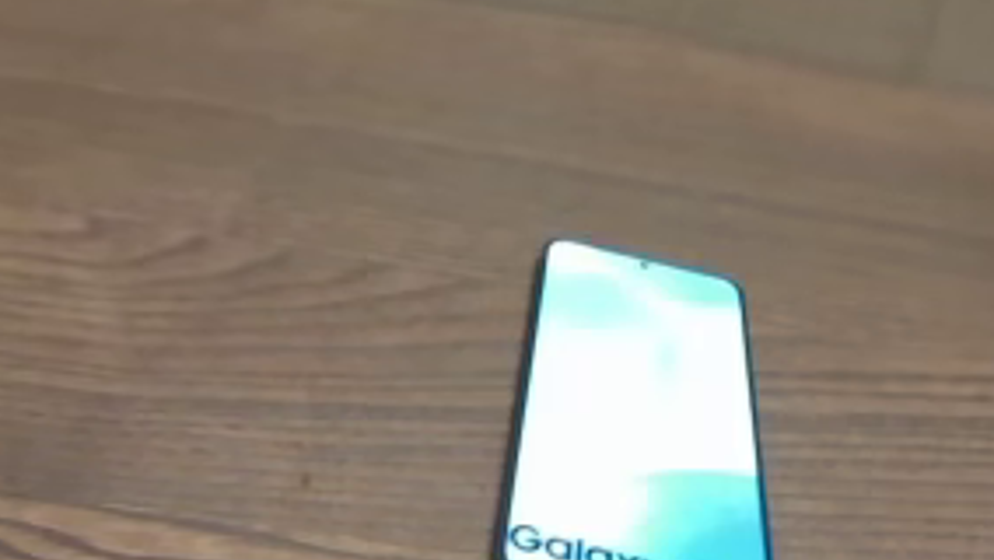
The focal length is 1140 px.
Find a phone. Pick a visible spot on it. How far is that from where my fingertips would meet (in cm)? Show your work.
Where the fingertips would meet: pixel (471, 552), depth ≈ 9.5 cm
Phone: pixel (631, 530), depth ≈ 30.4 cm
Ahead = object depth - fingertip depth = 30.4 - 9.5 = 20.9 cm
Right of the fingertips ≈ 4.1 cm
Down from the fingertips ≈ 6.8 cm
Total distance = sqrt(ahead^2 + right^2 + down^2) = sqrt(20.9^2 + 4.1^2 + 6.8^2) = 22.4 cm
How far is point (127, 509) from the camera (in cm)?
29.3
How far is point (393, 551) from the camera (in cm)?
29.9
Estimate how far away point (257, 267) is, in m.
0.387
